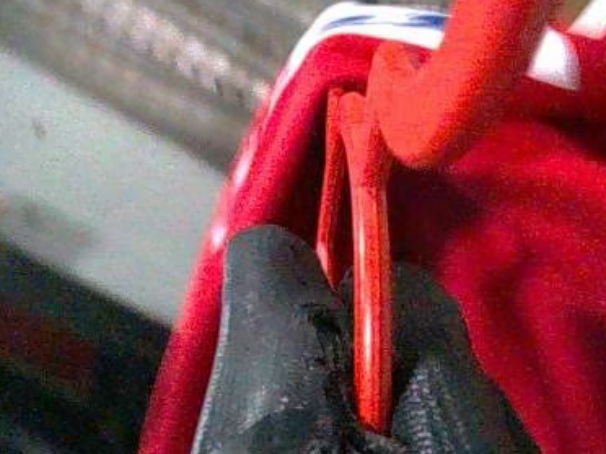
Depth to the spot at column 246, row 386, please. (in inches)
approximately 2.4 inches
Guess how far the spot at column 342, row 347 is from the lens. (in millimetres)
approximately 66 millimetres
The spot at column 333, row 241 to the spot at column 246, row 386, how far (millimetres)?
approximately 52 millimetres
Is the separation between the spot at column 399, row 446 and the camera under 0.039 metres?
no
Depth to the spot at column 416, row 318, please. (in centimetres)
approximately 7.3 centimetres
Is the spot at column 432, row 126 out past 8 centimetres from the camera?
no
